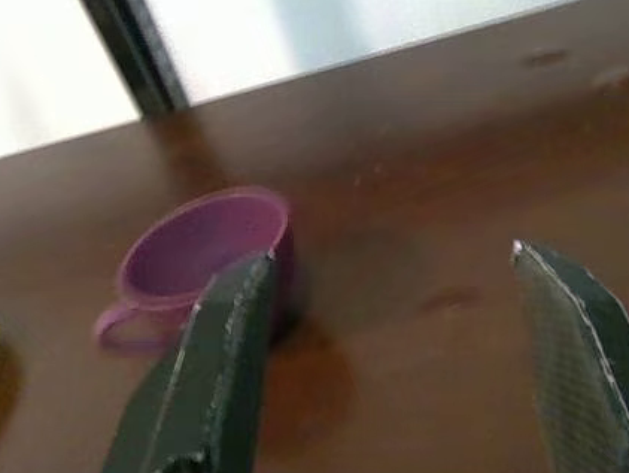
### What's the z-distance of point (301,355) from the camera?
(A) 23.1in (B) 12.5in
B

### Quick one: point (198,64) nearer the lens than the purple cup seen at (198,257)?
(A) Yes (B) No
B

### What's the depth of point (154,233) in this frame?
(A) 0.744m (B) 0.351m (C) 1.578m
B

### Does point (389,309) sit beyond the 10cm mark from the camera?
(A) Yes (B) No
A

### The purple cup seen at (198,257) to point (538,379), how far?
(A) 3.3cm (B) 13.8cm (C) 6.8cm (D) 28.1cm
D

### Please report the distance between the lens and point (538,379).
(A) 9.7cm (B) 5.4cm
A

